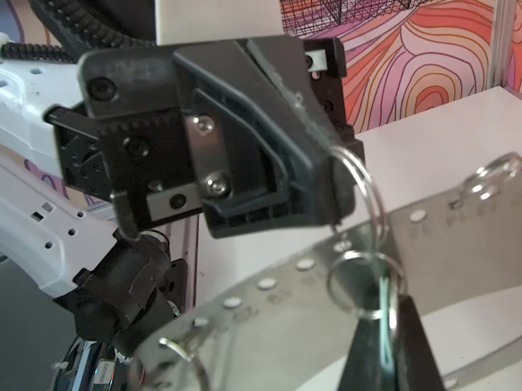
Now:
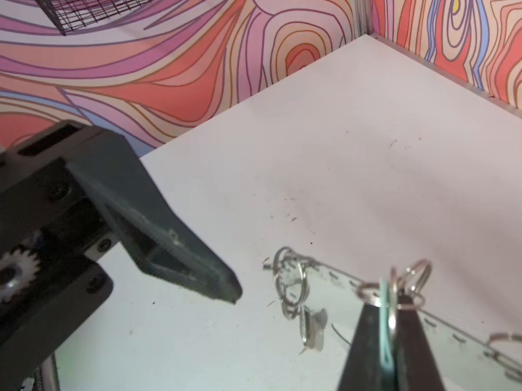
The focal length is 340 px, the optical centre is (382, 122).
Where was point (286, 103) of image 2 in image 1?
[413, 138]
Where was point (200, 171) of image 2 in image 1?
hidden
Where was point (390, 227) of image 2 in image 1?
[512, 292]
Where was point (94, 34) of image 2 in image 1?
hidden
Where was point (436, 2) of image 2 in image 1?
out of view
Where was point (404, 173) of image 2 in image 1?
out of view
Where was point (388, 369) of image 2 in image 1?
on the gripper
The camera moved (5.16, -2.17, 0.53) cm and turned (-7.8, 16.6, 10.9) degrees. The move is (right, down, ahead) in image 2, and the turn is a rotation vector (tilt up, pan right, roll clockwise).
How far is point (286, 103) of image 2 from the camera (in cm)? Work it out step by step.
Match in image 1: (413, 138)
Lens distortion: small
With the camera's turn undone = (413, 138) rotated by (7.8, -16.6, -10.9) degrees = (312, 95)
Shift in x = 312 − 286 = 26 px
Pixels from centre = 312 − 382 = -70 px
Depth = (focal length × move right − pixels from centre × move ahead) ÷ shift = (340 × 5.16 − (-70) × 0.53) ÷ 26 = (1754.4 − (-37.1)) ÷ 26 = 1791.5 ÷ 26 = 68.9 cm
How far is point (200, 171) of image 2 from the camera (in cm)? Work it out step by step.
Match in image 1: hidden, so can't triangulate
Depth by eye ≈ 58.1 cm
